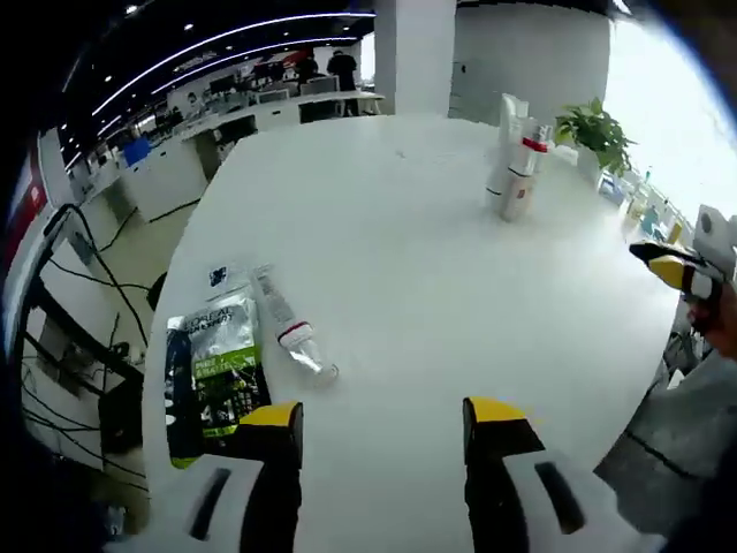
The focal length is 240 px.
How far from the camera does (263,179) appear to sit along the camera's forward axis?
1.323 feet

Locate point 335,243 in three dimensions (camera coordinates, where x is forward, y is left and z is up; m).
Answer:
(0.273, 0.051, 0.055)

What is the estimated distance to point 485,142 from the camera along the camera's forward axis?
0.65m

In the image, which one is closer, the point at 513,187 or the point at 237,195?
the point at 513,187

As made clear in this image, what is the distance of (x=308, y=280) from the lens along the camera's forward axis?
236mm

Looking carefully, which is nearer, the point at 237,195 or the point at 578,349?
the point at 578,349

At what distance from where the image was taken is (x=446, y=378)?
0.577 feet

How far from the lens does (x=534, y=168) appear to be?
26.9 cm

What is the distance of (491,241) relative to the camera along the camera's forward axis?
28.7 centimetres

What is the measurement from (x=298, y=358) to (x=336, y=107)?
121.36 inches

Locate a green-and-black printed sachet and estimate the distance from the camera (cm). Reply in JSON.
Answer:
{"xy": [211, 371], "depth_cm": 16.4}

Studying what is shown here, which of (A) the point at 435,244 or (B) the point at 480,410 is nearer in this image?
(B) the point at 480,410

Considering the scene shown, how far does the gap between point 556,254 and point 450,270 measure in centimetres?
18.8

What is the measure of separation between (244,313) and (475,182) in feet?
1.42

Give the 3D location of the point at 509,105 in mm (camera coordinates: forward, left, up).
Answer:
(210, -167, 239)

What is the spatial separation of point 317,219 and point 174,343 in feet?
0.76

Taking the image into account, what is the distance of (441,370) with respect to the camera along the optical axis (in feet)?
0.59

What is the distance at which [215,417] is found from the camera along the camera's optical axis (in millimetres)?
140

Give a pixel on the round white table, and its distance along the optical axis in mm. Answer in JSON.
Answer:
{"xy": [461, 288], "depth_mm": 235}
